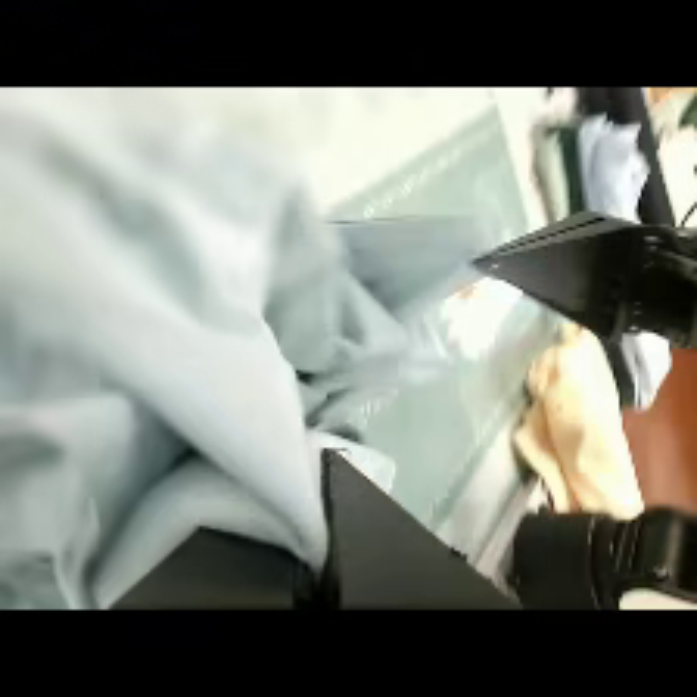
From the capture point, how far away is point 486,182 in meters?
0.77

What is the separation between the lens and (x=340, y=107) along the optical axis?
0.57 m

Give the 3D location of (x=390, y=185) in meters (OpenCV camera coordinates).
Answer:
(0.055, -0.146, 0.620)

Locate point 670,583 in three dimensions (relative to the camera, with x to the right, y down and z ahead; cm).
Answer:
(26.6, 17.2, 57.6)

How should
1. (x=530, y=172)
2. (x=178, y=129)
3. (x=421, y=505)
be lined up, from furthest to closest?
(x=530, y=172) → (x=421, y=505) → (x=178, y=129)

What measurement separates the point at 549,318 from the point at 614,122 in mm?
403

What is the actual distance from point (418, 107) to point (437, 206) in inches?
3.51

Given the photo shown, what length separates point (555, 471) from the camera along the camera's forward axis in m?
0.76

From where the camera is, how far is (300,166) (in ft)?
1.72

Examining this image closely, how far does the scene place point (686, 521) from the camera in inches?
23.40

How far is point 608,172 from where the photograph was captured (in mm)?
947

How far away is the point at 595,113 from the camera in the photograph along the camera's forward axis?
1078 millimetres

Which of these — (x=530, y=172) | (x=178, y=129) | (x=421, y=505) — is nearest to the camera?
(x=178, y=129)

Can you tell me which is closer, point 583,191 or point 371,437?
point 371,437

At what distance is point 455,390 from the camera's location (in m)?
0.67

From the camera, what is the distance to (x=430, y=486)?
0.62 meters

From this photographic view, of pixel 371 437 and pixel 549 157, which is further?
pixel 549 157

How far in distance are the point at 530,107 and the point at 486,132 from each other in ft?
0.50

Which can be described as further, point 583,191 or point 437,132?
point 583,191

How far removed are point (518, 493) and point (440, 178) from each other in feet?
1.02

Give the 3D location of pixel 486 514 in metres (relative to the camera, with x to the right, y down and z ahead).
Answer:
(0.148, 0.141, 0.681)

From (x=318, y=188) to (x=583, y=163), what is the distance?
0.54 m

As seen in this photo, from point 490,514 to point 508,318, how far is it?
0.21 m
